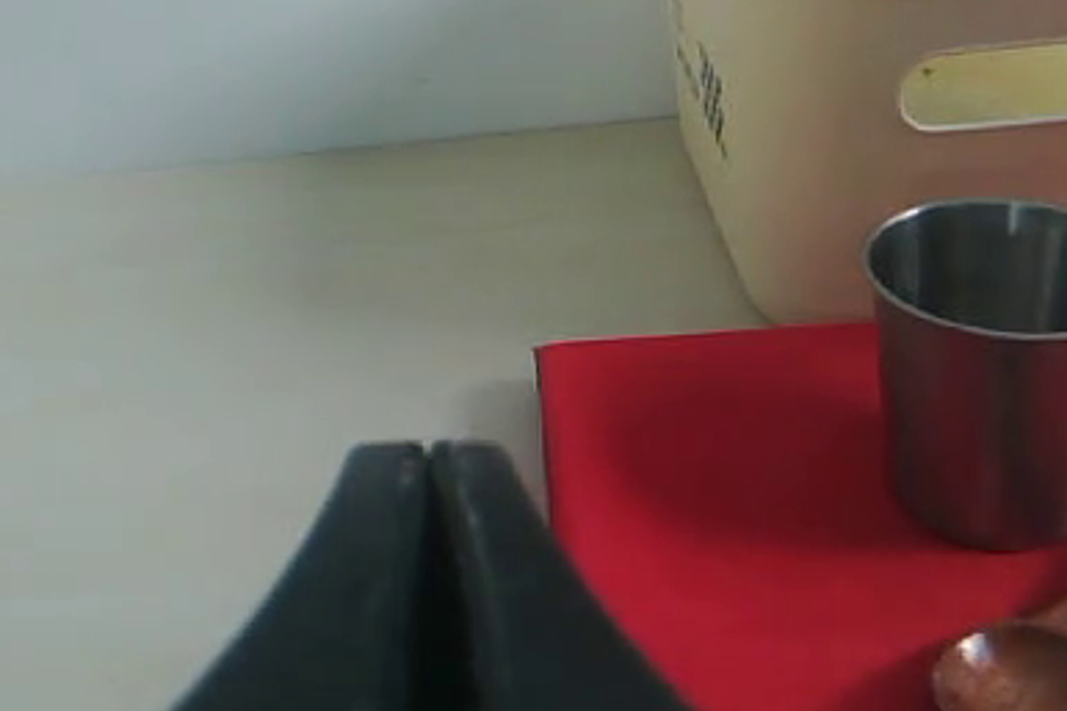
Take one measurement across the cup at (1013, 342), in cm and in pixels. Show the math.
True size ≈ 9.6 cm
Edges: (1013, 203), (1013, 549)
Size in pixels = 549 - 203 = 346 px
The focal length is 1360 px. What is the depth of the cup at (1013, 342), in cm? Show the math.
Distance from the camera = focal length · true size / size in pixels = 1360 · 9.6 / 346 = 37.7 cm
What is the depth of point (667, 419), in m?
0.444
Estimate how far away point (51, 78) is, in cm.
67.1
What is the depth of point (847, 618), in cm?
36.1
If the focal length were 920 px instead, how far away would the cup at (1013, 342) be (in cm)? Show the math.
Distance from the camera = focal length · true size / size in pixels = 920 · 9.6 / 346 = 25.5 cm
